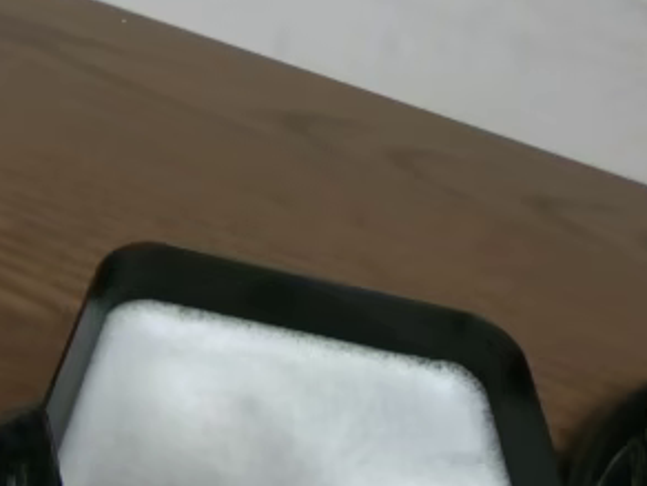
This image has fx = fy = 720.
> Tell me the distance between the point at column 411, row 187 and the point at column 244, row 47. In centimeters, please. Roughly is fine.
around 20 centimeters
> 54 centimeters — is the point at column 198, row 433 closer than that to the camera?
yes
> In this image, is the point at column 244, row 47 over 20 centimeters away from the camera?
yes
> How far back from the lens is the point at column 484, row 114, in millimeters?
around 607 millimeters
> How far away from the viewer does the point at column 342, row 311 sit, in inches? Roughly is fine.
around 13 inches
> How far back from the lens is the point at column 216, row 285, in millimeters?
around 318 millimeters
